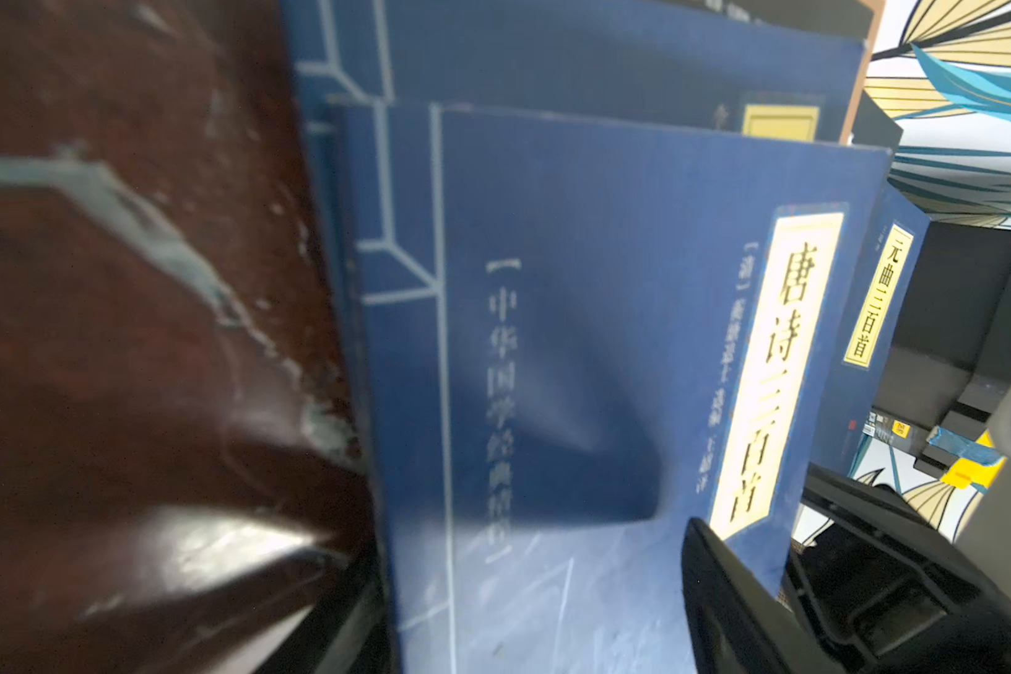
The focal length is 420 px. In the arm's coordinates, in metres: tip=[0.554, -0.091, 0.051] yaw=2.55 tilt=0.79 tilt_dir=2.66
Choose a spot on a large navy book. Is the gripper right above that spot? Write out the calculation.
Large navy book: pixel (644, 350)
Where the gripper would land: (542, 536)
Error right in the image: about 0.017 m
Error up in the image: about 0.043 m
Image right, in the arm's axes = (cos(yaw), sin(yaw)) = (cos(2.55), sin(2.55)) = (-0.830, 0.558)
Image up, in the arm's axes = (-sin(yaw), cos(yaw)) = (-0.558, -0.830)
Move = error right * image right + error up * image up = 0.017 * (-0.830, 0.558) + 0.043 * (-0.558, -0.830) = (-0.038, -0.026) m
Goal = tip + move = (0.554, -0.091) + (-0.038, -0.026) = (0.516, -0.117) m
Length of the move = sqrt((-0.038)^2 + (-0.026)^2) = 0.046 m
Lined up (within 0.02 m)? 0.046 >= 0.02, so no
